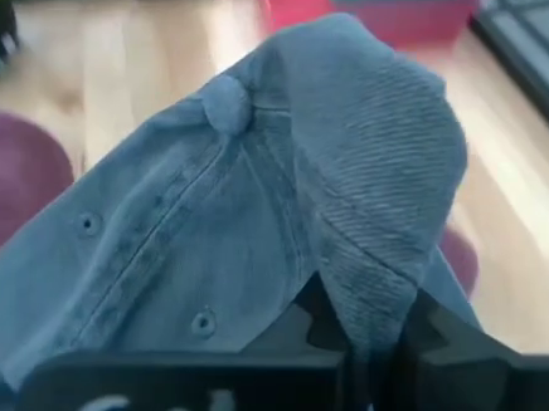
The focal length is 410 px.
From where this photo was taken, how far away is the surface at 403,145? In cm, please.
7.8
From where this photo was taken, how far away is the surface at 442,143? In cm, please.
7.7
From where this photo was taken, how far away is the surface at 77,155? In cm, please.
40.9
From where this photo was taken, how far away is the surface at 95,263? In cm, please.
13.7
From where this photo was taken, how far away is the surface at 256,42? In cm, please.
49.8
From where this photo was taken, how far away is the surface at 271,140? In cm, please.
11.9
